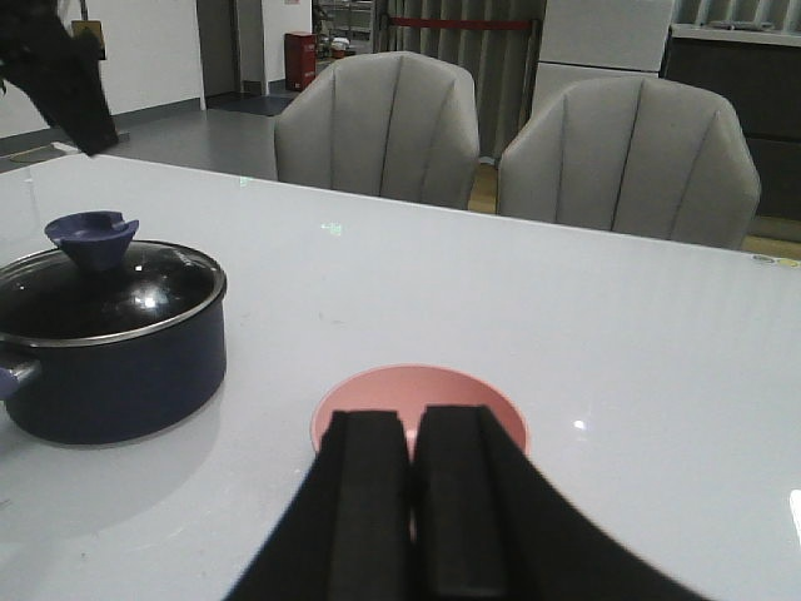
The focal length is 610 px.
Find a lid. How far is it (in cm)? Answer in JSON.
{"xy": [56, 303], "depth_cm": 43.4}
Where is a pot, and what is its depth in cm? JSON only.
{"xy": [113, 332], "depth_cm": 40.2}
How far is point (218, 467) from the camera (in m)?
0.425
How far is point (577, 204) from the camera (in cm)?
119.5
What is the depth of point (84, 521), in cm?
37.9
